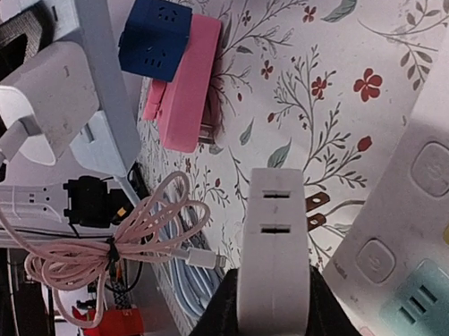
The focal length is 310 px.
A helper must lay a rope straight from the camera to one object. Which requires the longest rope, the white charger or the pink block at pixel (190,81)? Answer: the pink block
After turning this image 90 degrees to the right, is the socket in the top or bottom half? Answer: bottom
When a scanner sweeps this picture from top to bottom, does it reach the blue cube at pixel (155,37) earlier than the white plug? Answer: yes
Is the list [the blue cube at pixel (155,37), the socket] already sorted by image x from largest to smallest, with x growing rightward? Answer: no
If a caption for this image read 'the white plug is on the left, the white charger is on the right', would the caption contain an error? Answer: yes
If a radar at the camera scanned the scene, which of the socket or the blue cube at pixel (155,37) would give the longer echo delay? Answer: the blue cube
